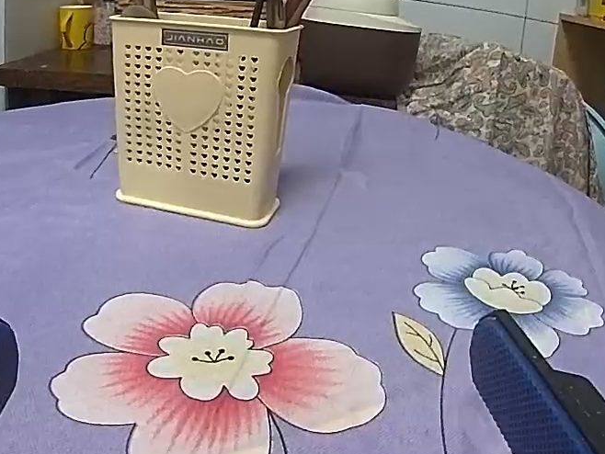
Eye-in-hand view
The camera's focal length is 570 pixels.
Question: Planning a pinch grasp on the cream perforated plastic utensil holder at (x=199, y=87): how wide is it?
(A) 3 inches
(B) 5 inches
(C) 2 inches
Answer: B

Question: If I'm looking through this camera, how far away is the cream perforated plastic utensil holder at (x=199, y=87)?
(A) 11 inches
(B) 17 inches
Answer: B

